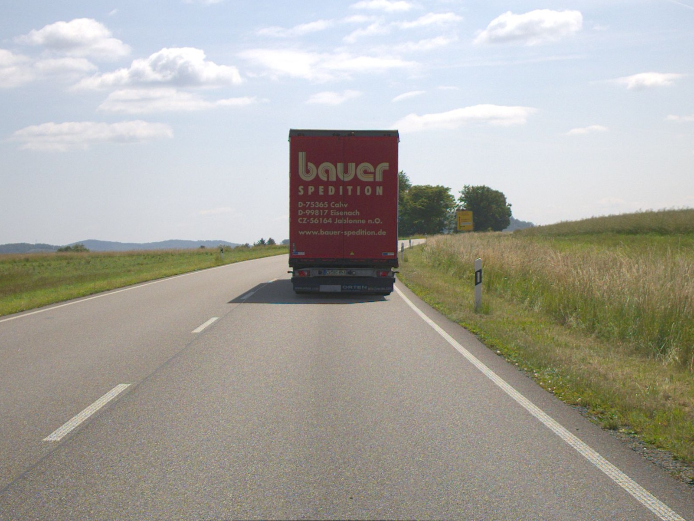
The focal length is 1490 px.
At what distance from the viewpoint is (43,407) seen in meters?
13.0

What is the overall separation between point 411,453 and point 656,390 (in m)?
4.84

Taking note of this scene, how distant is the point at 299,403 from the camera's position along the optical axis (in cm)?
1330

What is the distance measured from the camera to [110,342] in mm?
20501

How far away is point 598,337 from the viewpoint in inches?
884

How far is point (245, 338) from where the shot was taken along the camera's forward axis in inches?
837

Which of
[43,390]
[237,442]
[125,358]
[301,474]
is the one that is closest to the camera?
[301,474]

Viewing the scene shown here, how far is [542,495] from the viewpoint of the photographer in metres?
8.88

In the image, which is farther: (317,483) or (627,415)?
(627,415)

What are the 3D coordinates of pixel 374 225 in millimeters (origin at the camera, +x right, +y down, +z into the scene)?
(627, -786, 33858)

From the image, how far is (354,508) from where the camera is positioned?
8352mm

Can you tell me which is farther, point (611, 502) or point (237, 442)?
point (237, 442)

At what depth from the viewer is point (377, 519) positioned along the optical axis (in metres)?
8.00

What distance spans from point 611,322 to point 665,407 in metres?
9.38

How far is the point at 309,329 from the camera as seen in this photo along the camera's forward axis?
23.4 m

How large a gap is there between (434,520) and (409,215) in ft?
85.6

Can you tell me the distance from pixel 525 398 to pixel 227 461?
4726 millimetres

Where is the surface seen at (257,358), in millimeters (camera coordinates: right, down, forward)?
(-1081, 1182, 17981)

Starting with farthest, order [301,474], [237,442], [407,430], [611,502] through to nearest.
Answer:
[407,430], [237,442], [301,474], [611,502]

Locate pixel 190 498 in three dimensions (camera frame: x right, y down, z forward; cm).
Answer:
(-89, 134, 845)

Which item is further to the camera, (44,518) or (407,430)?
(407,430)

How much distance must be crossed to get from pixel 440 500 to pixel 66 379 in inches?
298

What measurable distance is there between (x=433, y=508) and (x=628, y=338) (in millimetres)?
12863
